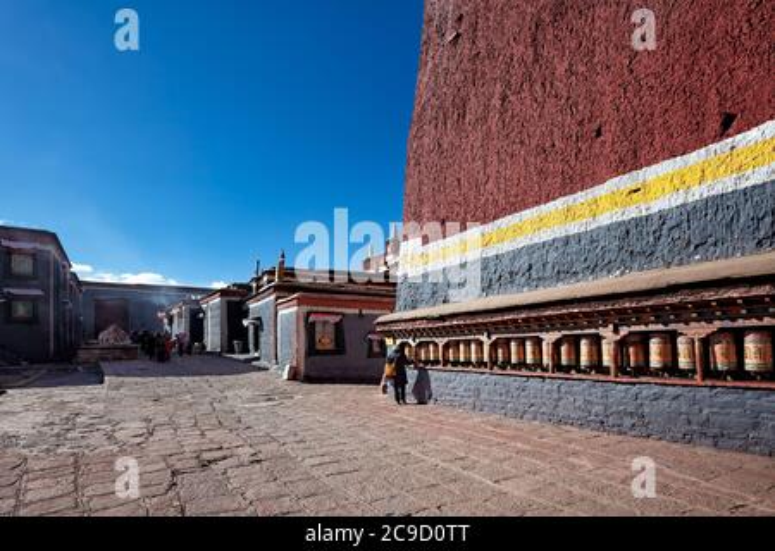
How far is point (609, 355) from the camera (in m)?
6.285
